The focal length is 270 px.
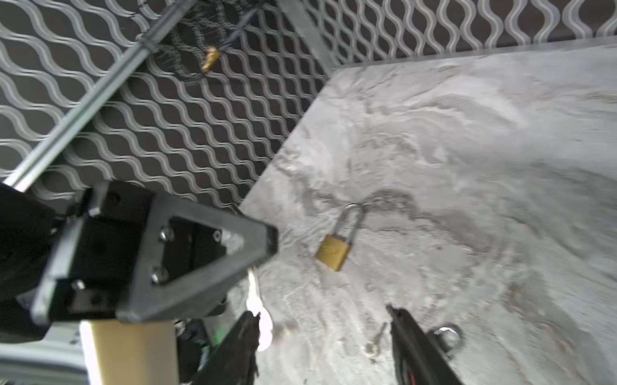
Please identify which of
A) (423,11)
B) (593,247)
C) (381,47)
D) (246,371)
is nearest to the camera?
(246,371)

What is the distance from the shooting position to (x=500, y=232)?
0.33m

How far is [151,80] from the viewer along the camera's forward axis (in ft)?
2.07

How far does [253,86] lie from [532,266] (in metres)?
0.73

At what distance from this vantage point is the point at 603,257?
25.9 centimetres

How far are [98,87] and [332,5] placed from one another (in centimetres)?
57.6

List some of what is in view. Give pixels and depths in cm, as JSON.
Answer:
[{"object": "brass padlock", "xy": [333, 250], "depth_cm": 46.4}]

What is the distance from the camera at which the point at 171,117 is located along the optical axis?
0.68m

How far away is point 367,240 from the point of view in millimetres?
448

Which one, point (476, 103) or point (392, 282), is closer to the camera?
point (392, 282)

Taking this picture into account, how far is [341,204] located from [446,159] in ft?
0.67

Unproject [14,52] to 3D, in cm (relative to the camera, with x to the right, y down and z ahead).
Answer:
(-53.4, -24.1, 50.4)

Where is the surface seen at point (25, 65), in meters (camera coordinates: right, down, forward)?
(-0.525, -0.224, 0.515)

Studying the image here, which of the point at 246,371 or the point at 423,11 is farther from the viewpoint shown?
the point at 423,11

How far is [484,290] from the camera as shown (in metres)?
0.31

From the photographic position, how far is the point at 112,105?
23.88 inches

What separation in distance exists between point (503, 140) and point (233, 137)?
64.7 cm

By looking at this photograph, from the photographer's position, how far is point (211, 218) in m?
0.15
